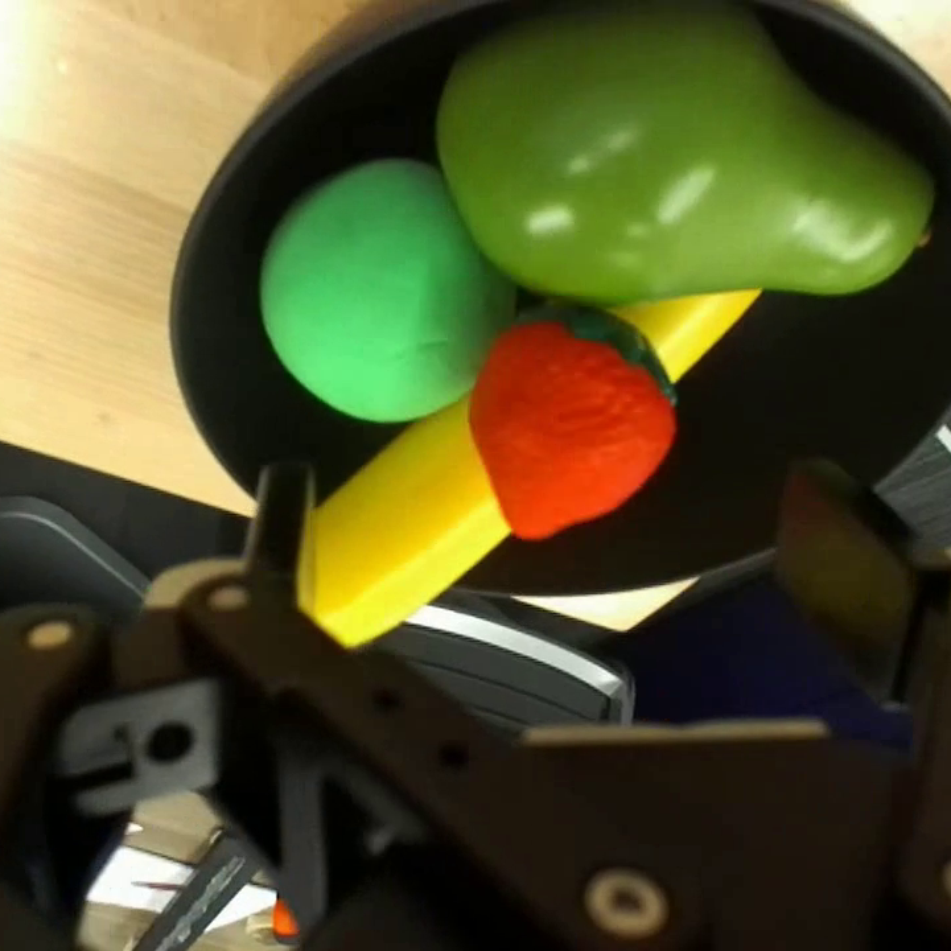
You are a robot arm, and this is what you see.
To widen the gap between the strawberry at 571,429 and the banana by nudging only the banana, which side of the banana do you touch, right or left, in the camera's view?
Answer: Right
If a spotlight sweeping sideways lit the strawberry at 571,429 first and then the banana, which way was it moving, right or left?
Answer: Left
